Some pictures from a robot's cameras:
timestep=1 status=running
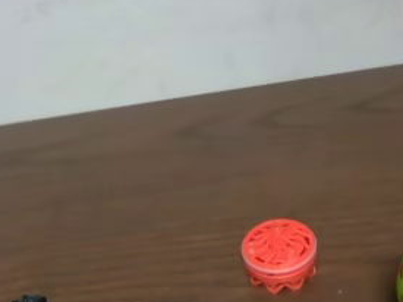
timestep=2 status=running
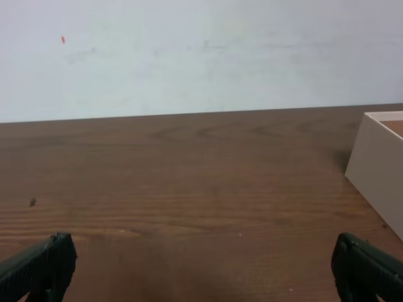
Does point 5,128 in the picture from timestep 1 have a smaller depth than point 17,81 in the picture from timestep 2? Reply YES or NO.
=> NO
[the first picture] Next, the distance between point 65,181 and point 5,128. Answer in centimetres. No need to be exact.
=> 18 centimeters
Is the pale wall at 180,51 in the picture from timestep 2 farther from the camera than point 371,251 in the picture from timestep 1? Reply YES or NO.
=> YES
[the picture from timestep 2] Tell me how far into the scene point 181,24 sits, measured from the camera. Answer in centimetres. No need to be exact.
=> 52 centimeters
